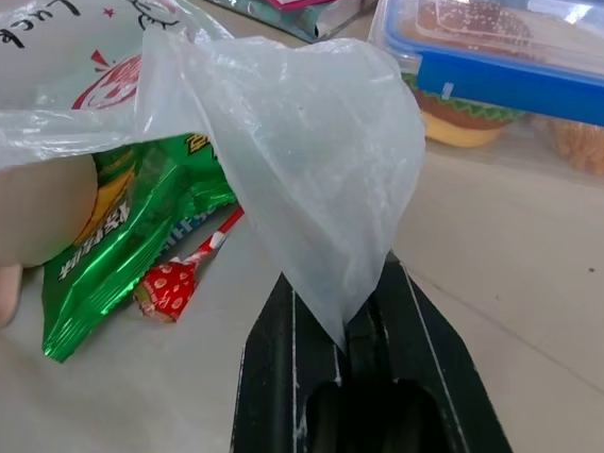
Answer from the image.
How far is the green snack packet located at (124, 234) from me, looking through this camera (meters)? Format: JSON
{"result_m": 0.166}
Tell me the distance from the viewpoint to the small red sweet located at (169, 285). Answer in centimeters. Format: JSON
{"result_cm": 18.3}
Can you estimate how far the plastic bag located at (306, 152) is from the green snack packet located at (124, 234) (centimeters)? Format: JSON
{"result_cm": 11.7}
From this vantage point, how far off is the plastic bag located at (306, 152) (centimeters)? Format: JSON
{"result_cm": 7.4}
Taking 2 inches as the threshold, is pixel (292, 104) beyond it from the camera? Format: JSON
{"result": true}
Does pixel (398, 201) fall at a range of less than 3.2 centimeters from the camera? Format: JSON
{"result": false}
